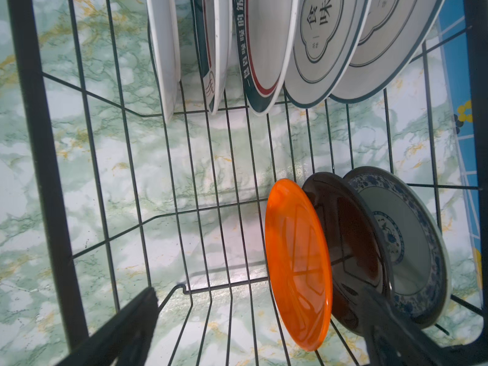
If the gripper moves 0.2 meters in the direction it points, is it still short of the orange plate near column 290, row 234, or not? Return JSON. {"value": false}
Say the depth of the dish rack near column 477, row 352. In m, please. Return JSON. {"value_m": 0.151}
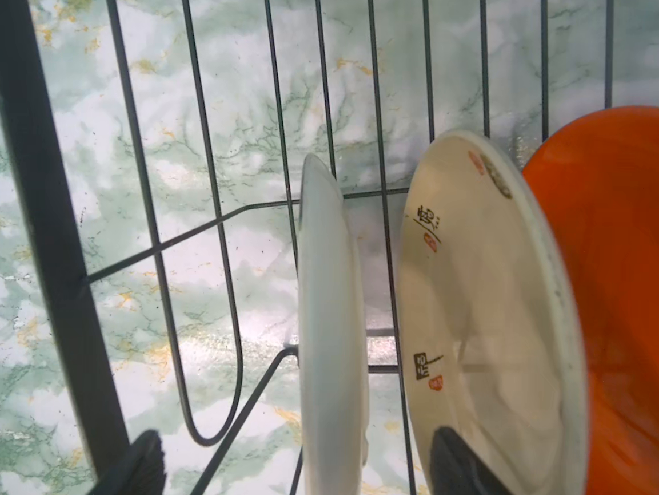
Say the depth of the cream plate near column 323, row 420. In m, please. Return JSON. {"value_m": 0.112}
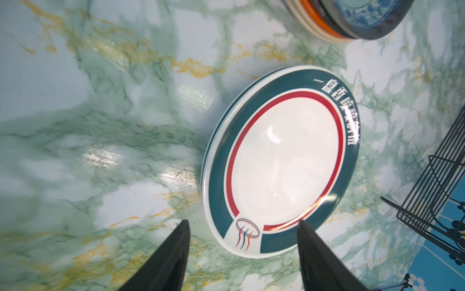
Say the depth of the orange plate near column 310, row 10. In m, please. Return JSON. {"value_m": 0.108}
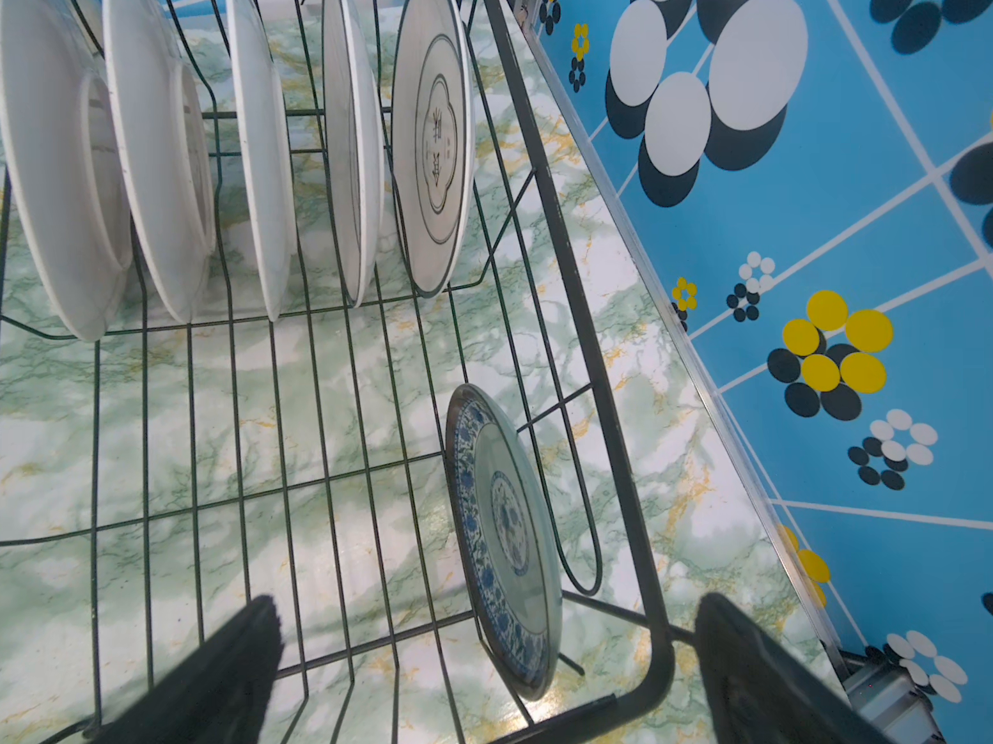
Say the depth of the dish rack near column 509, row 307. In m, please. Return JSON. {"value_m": 0.372}
